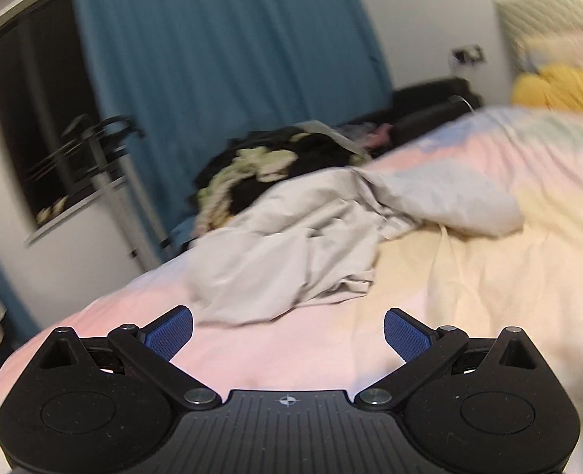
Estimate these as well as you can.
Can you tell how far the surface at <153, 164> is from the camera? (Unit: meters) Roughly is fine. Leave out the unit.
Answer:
1.29
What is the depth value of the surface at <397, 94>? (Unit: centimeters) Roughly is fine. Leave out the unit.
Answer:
162
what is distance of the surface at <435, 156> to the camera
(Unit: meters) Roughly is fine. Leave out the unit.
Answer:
0.52
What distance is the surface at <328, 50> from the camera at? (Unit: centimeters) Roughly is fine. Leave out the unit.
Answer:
152
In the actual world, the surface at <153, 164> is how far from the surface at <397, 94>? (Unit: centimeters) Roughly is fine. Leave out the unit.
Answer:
146
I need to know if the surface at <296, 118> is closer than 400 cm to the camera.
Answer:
yes
